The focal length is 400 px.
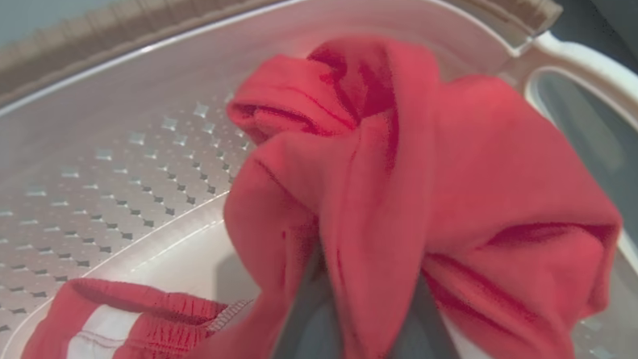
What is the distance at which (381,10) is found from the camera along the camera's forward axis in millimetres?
134

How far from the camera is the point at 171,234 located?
0.796 feet

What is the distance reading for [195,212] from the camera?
0.243 meters

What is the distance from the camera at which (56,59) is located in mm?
132

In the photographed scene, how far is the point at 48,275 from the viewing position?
0.220 m

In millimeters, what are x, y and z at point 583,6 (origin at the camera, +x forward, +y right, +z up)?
(262, 190, 126)

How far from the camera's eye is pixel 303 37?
14.9cm

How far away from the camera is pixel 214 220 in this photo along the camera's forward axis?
0.249 meters

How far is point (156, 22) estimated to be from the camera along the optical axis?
13.6cm

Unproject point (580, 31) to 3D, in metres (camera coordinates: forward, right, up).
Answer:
(0.273, 0.196, 0.112)

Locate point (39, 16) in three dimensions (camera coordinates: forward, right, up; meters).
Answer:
(0.277, -0.181, 0.106)

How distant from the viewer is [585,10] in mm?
262
